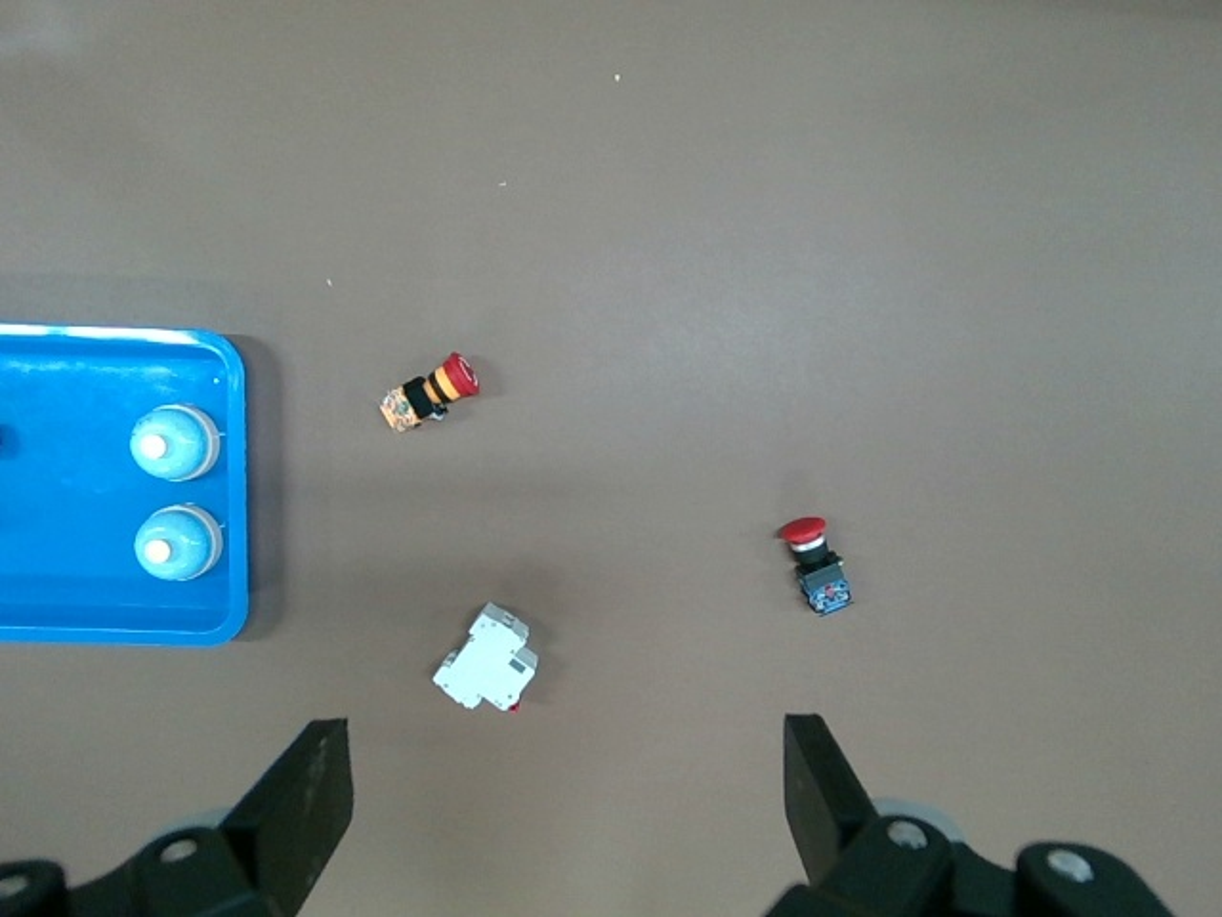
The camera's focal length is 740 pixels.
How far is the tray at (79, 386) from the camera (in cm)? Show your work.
Actual size: about 25.9 cm
Edges: (124, 329), (124, 642)
Size in the image = 642 - 329 = 313 px
Distance from the camera = focal length * actual size / size in the image = 740 * 25.9 / 313 = 61.2 cm
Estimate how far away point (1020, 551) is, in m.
0.647
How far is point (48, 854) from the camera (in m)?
0.664
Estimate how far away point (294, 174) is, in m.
0.609
